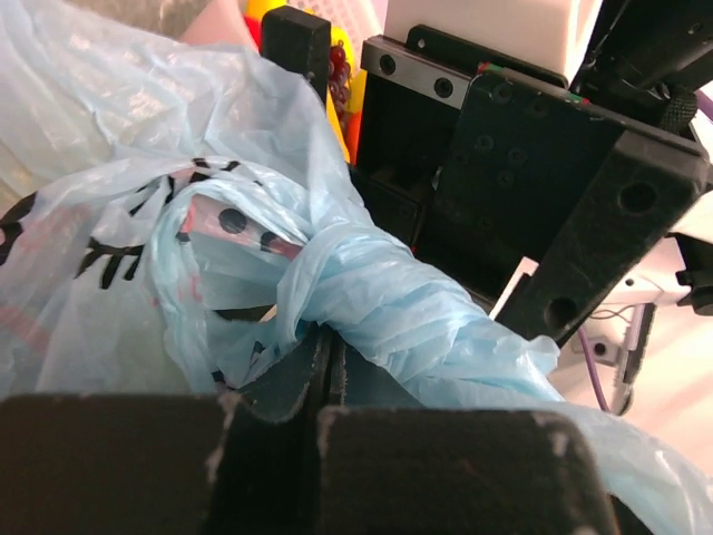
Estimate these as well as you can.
What's the distance to the spot at pixel column 562, row 156 from the camera position in metres? Number only. Answer: 0.115
Give the depth of the spot at pixel column 387, row 212 relative to the camera. I need it in metres. Number only. Answer: 0.164
Range to the spot at pixel column 488, row 148 in metres? Number only. Answer: 0.125
Depth of the spot at pixel column 596, row 157 from the viewer in metres? Number only. Answer: 0.110
i need the depth for the spot at pixel column 549, row 71
I need it in metres. Number only. Answer: 0.118
